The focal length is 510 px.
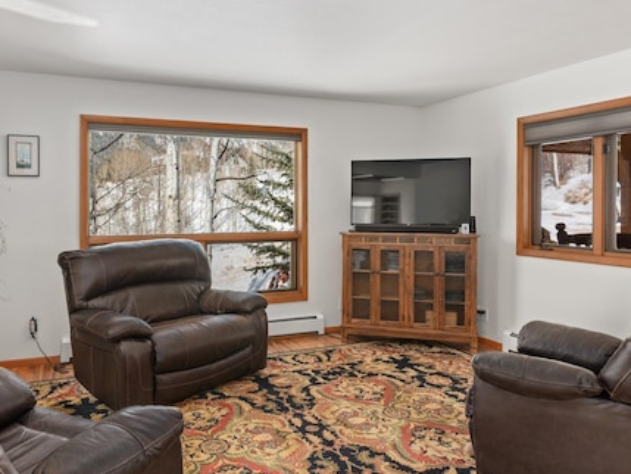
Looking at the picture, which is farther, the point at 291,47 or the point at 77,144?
the point at 77,144

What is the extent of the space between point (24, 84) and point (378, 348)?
386 cm

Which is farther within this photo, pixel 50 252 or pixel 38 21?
pixel 50 252

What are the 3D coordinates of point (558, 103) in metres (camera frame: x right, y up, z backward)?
(1.95, 1.08, -4.37)

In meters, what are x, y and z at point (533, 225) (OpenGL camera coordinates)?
(1.93, 0.10, -4.80)

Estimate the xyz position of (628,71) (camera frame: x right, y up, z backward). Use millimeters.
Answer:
(2199, 1170, -3879)

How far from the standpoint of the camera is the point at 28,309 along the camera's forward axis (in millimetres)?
4103

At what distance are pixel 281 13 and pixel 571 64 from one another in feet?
8.23

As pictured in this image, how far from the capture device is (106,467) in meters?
1.27

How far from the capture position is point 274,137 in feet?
17.1

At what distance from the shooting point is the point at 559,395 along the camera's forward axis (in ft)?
7.09

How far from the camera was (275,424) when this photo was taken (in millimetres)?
3029

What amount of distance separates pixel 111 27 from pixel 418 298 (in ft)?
11.3

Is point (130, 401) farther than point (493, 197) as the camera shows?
No

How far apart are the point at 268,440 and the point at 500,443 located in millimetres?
1192

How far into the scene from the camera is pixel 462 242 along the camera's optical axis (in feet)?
15.9

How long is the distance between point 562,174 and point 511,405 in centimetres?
285

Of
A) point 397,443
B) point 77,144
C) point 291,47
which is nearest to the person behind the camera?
point 397,443

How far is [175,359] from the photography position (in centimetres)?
317

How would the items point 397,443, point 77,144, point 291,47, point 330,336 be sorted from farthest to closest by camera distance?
point 330,336 → point 77,144 → point 291,47 → point 397,443

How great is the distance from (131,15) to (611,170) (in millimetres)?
3625

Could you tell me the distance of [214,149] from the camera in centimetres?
497

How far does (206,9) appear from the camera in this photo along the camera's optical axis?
2.89 meters
